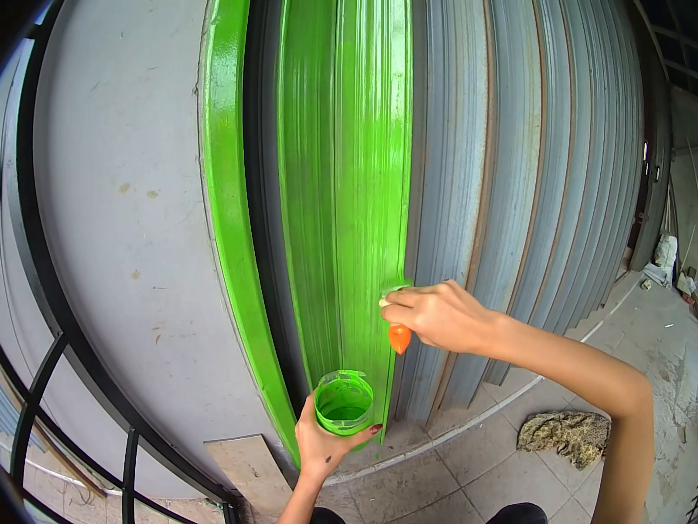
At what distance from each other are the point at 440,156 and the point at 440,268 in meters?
0.206

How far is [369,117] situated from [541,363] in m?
0.363

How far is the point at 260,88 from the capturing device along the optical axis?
0.261m

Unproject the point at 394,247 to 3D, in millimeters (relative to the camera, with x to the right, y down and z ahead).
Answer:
(67, -22, 394)

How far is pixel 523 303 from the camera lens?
25.24 inches

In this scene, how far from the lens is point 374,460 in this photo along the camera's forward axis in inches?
24.11

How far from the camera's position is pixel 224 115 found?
210 millimetres

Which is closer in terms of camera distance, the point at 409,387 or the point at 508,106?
the point at 508,106

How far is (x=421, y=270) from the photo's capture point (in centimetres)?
50.6

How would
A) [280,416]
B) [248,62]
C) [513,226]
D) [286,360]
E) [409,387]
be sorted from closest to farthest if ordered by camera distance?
[248,62] → [280,416] → [286,360] → [513,226] → [409,387]

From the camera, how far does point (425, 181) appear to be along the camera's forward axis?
0.437 m

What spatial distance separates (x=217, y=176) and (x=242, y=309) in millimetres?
153

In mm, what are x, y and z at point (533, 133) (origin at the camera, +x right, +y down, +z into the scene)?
(363, -265, 399)

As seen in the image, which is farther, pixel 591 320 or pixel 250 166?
pixel 591 320

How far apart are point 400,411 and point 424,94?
2.576 ft

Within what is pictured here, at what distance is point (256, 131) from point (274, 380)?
0.339m

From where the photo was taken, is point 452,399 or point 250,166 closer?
point 250,166

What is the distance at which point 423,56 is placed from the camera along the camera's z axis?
33.2cm

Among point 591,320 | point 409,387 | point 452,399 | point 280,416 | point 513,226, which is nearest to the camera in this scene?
point 280,416

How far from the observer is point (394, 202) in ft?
1.203

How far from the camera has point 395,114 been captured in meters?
0.315

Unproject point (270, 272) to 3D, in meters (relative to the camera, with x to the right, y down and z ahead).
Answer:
(-0.110, 0.014, 0.366)

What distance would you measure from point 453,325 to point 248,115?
33.6 centimetres
